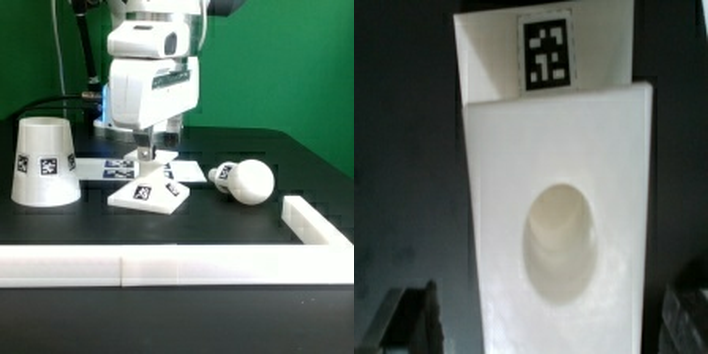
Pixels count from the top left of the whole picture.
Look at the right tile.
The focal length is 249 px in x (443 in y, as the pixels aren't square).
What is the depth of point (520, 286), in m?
0.086
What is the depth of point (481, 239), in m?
0.082
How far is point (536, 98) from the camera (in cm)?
7.5
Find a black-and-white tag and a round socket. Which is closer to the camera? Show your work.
Black-and-white tag: at (547, 52), depth: about 12.6 cm
Round socket: at (560, 237), depth: about 10.5 cm
Compare the depths: 10.5 < 12.6
Answer: round socket
